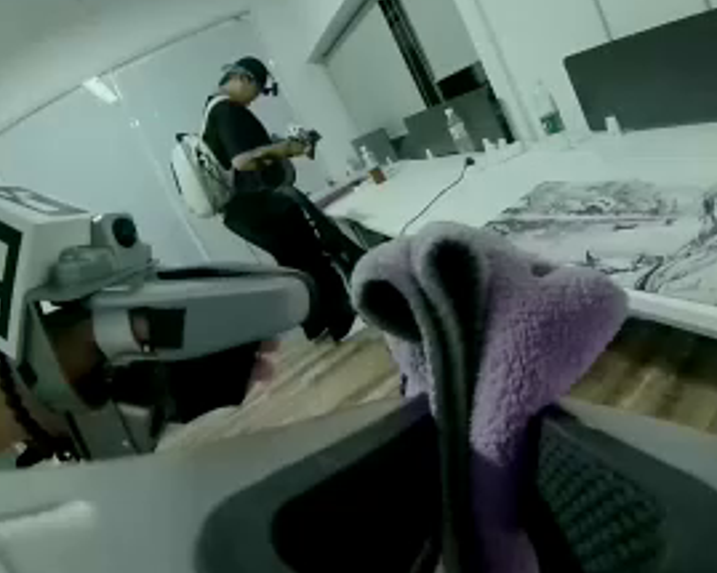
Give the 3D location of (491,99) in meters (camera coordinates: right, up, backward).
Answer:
(0.467, 0.685, -1.314)

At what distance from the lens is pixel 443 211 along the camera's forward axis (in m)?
1.110

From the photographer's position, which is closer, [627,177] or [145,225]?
[627,177]

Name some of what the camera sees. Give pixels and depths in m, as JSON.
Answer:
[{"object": "cloth", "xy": [481, 387], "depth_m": 0.093}]

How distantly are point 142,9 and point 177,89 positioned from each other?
0.721 metres

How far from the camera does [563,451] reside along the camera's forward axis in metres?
0.079

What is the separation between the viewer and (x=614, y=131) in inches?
34.19

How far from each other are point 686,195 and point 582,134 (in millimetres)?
660

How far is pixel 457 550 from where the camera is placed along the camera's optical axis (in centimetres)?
10.2

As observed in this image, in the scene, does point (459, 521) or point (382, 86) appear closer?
point (459, 521)

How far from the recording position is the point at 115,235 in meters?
0.217

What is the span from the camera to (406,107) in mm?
2385

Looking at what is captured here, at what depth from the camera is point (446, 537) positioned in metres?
0.103

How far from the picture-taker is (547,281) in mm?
90

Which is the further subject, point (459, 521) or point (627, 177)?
point (627, 177)

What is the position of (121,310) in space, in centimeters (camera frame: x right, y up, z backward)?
(-10.3, -1.3, -17.7)

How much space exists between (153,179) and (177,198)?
0.757 ft
